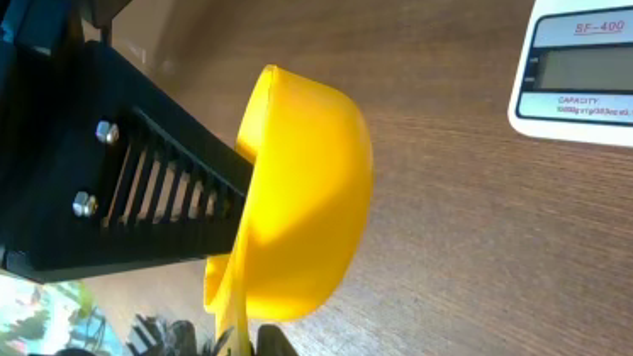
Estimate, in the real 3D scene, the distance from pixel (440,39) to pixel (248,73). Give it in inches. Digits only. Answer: 10.5
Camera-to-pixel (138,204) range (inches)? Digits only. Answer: 5.9
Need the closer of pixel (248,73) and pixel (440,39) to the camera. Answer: pixel (440,39)
